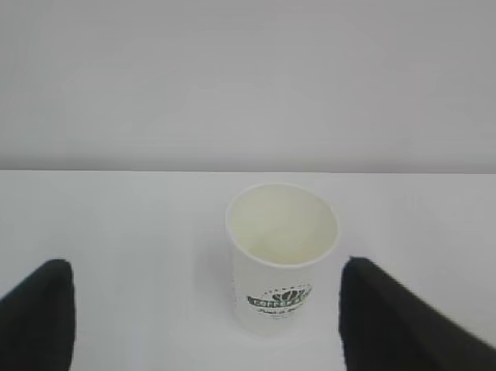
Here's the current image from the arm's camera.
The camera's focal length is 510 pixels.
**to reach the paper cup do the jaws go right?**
yes

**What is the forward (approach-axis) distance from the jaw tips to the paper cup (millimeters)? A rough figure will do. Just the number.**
302

